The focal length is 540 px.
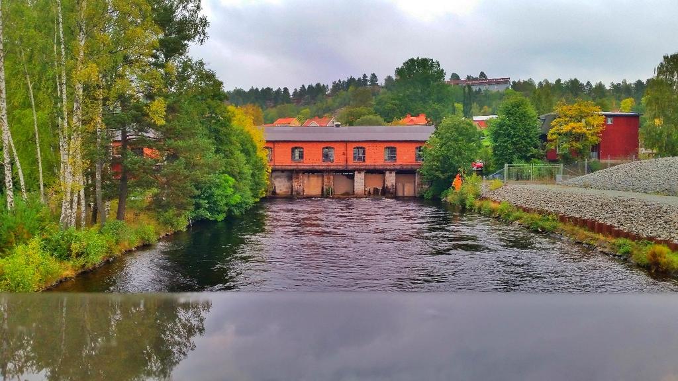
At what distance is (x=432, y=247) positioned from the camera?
22.4 m

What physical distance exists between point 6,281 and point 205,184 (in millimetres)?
16006

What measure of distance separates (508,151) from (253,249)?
110 feet

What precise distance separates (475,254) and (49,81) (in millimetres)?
16022

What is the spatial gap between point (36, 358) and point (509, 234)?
23.3m

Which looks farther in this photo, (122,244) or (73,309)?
(122,244)

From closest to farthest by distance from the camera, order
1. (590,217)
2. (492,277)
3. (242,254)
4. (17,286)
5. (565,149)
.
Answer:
1. (17,286)
2. (492,277)
3. (242,254)
4. (590,217)
5. (565,149)

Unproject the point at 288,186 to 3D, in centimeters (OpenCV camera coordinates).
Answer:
(-544, -46, 5816)

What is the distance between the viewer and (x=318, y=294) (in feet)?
24.3

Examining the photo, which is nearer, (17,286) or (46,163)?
(17,286)

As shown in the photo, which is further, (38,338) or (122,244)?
(122,244)

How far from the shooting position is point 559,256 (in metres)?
19.7

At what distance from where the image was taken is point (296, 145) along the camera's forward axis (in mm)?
57938

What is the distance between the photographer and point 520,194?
3603 centimetres

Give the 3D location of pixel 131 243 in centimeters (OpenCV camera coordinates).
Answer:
(-812, 206, 2120)

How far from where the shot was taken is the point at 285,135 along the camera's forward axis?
58031 millimetres

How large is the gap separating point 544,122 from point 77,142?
4889 cm

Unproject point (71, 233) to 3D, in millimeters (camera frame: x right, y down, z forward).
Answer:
(-8258, 1341, 16750)

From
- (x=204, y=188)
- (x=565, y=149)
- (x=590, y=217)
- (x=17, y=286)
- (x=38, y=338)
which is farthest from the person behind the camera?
(x=565, y=149)

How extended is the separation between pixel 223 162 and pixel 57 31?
1165 cm

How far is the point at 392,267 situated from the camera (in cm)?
1808

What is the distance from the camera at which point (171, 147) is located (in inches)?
937

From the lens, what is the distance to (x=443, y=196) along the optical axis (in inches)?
1976
